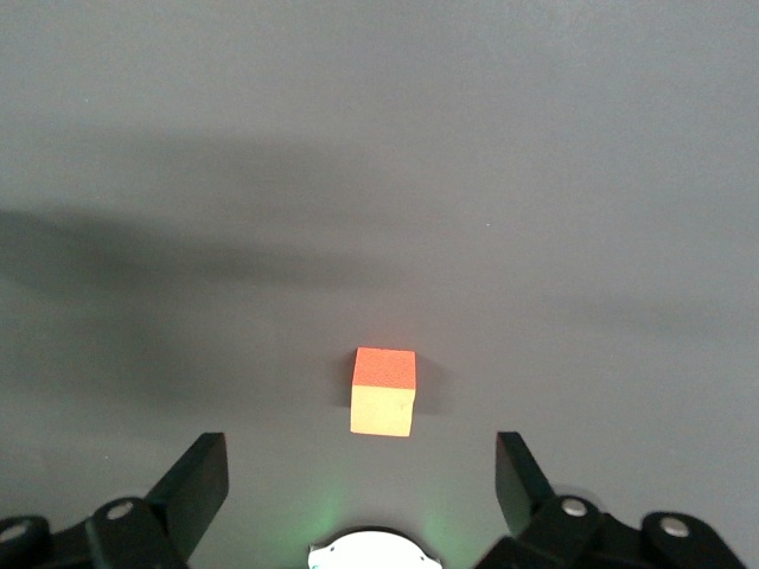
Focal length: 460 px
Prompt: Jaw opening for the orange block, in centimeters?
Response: Approximately 5.8 centimetres

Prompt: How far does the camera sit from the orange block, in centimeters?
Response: Approximately 43.6 centimetres

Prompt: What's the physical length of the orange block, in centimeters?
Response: Approximately 8.4 centimetres

